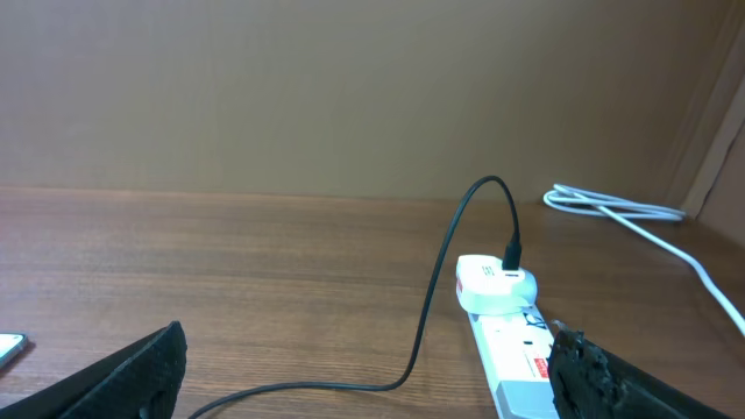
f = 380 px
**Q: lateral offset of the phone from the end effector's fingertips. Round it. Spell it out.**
Left thirty centimetres.

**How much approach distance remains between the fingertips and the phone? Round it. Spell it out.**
Seventeen centimetres.

